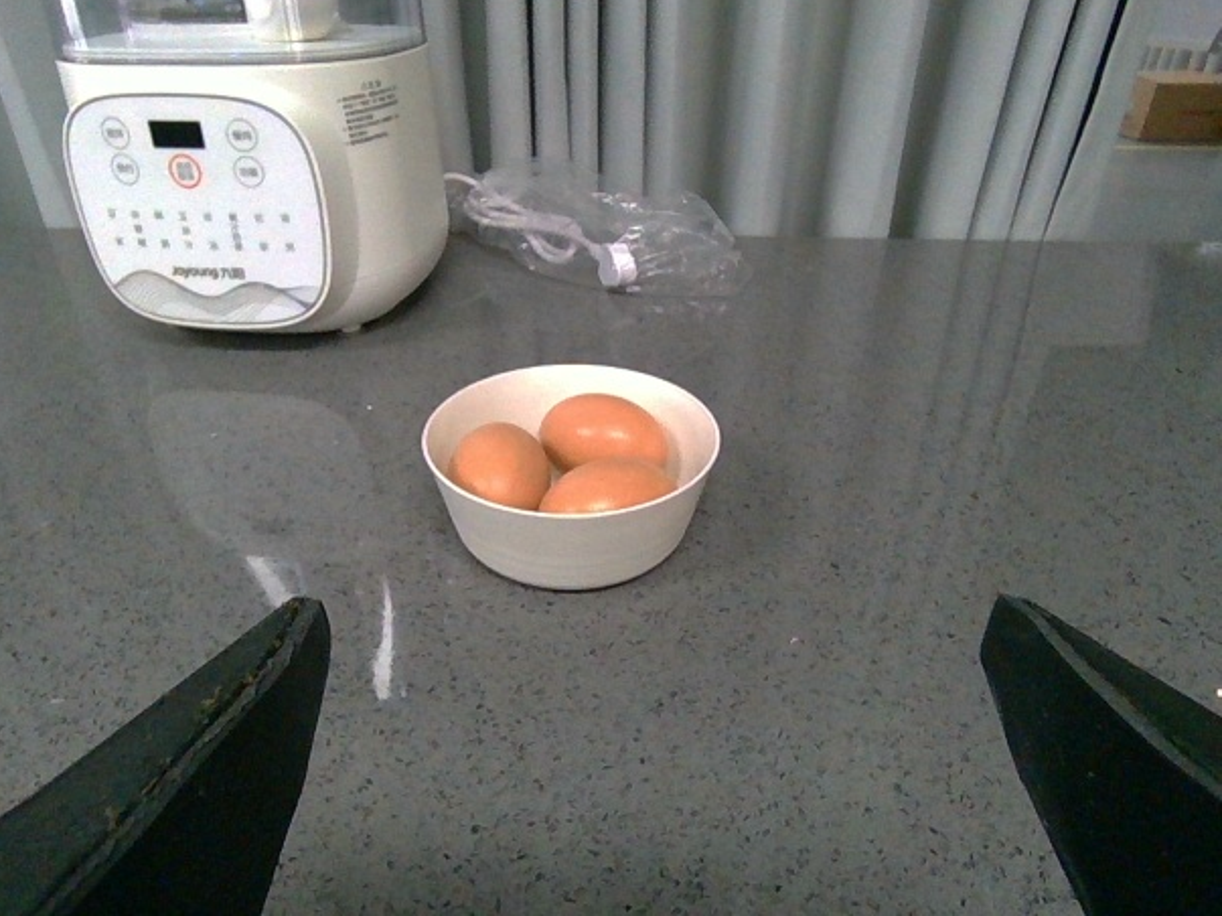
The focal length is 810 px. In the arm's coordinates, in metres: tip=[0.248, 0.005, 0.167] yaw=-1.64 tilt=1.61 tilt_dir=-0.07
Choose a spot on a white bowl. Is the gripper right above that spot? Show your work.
White bowl: at (602, 550)
Spot straight below the gripper: below the picture
Error right in the picture ≈ -0.002 m
Error up in the picture ≈ 0.159 m
Picture right, in the arm's axes = (cos(yaw), sin(yaw)) = (cos(-1.64), sin(-1.64)) = (-0.069, -0.998)
Picture up, in the arm's axes = (-sin(yaw), cos(yaw)) = (0.998, -0.069)
Move = error right × picture right + error up × picture up = -0.002 × (-0.069, -0.998) + 0.159 × (0.998, -0.069) = (0.159, -0.009) m
Goal = tip + move = (0.248, 0.005) + (0.159, -0.009) = (0.407, -0.004) m
Length of the move = √(0.159² + (-0.009)²) = 0.159 m
Lined up (within 0.02 m)? 0.159 ≥ 0.02, so no
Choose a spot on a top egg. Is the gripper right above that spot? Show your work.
Top egg: at (588, 428)
Spot straight below the gripper: below the picture
Error right in the picture ≈ -0.006 m
Error up in the picture ≈ 0.228 m
Picture right, in the arm's axes = (cos(yaw), sin(yaw)) = (cos(-1.64), sin(-1.64)) = (-0.069, -0.998)
Picture up, in the arm's axes = (-sin(yaw), cos(yaw)) = (0.998, -0.069)
Move = error right × picture right + error up × picture up = -0.006 × (-0.069, -0.998) + 0.228 × (0.998, -0.069) = (0.228, -0.010) m
Goal = tip + move = (0.248, 0.005) + (0.228, -0.010) = (0.476, -0.005) m
Length of the move = √(0.228² + (-0.010)²) = 0.228 m
Lined up (within 0.02 m)? 0.228 ≥ 0.02, so no
